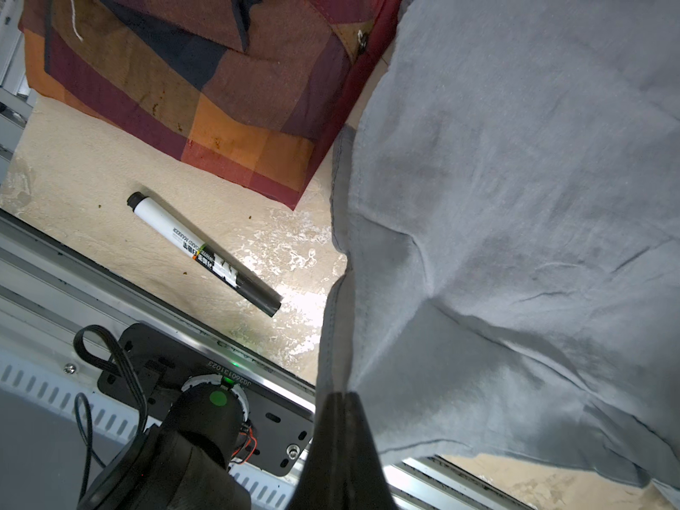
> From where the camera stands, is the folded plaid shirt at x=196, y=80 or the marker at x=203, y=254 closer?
The folded plaid shirt
